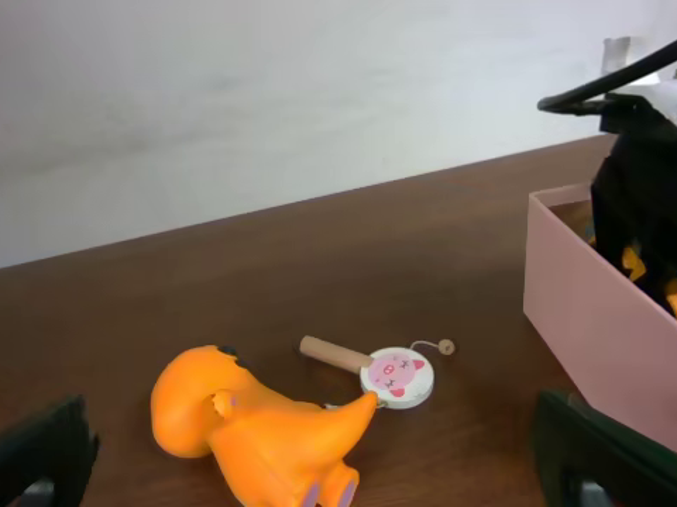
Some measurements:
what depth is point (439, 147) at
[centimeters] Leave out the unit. 62.1
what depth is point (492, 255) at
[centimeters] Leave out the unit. 44.1
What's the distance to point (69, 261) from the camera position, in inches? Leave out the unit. 23.1
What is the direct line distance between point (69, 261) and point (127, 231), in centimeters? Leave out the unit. 8.3
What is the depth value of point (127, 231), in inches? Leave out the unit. 23.9
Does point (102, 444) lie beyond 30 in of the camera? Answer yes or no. no
